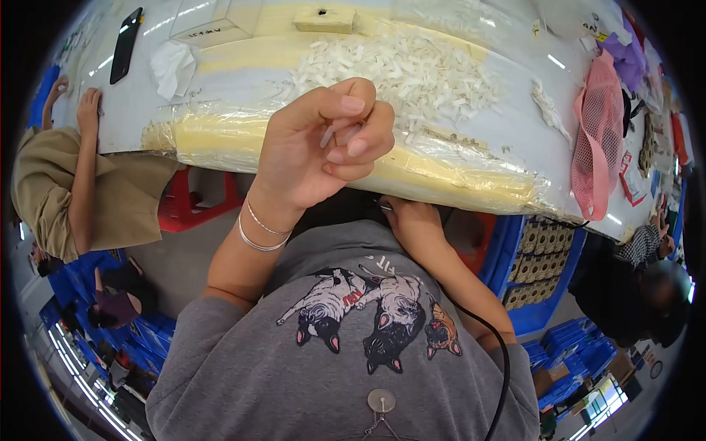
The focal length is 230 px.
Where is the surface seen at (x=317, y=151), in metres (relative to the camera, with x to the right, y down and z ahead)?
(-0.032, -0.062, 0.184)

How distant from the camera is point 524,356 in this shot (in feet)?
0.692

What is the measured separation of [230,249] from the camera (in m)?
0.245

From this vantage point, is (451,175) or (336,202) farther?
(336,202)

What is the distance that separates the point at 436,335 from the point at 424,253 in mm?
143

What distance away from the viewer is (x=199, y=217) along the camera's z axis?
2.201 feet

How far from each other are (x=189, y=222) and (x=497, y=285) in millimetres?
985

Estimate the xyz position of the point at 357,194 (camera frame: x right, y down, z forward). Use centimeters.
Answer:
(0.3, -5.7, 42.4)

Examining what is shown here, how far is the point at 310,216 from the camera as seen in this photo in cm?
44.8

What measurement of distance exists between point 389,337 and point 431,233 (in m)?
0.179

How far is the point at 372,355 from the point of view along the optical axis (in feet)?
0.610

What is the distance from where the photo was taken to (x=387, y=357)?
0.188m

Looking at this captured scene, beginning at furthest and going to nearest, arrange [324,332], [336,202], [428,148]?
[336,202] > [428,148] > [324,332]

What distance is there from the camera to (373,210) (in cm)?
40.7

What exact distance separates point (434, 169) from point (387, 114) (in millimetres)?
105

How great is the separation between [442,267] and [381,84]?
0.263m

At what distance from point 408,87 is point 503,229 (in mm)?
499

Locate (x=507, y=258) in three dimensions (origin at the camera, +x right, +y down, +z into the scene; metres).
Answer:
(0.403, 0.090, 0.497)

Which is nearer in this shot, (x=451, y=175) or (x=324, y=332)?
(x=324, y=332)

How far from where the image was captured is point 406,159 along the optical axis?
0.238 metres

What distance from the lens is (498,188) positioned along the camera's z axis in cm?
24.7

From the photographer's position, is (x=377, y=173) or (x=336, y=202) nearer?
(x=377, y=173)

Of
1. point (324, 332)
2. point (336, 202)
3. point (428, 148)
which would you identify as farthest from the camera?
point (336, 202)
